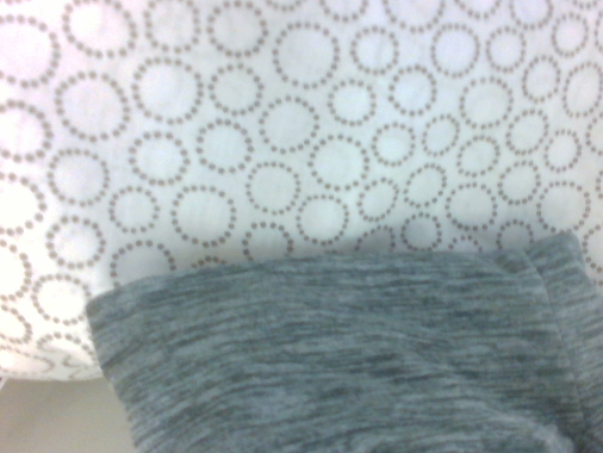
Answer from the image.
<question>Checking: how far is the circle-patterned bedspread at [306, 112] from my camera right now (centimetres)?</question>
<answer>16.9 cm</answer>
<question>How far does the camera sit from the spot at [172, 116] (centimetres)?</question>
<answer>16.4 cm</answer>
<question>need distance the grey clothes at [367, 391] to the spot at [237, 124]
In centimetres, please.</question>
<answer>6.7 cm</answer>
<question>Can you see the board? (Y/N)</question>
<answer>N</answer>
